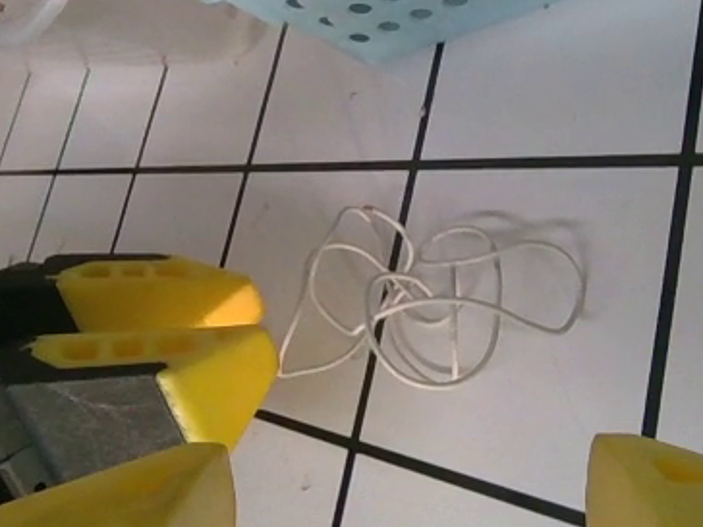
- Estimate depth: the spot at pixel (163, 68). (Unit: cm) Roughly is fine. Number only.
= 43
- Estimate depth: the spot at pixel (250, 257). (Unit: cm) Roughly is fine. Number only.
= 33
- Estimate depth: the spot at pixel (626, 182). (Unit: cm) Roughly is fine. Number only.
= 22
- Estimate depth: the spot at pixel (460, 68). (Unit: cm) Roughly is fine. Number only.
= 27
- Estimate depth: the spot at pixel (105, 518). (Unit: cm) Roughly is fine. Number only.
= 8
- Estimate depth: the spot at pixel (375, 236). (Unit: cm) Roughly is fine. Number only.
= 28
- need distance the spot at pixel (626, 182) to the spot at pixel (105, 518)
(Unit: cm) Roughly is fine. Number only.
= 18
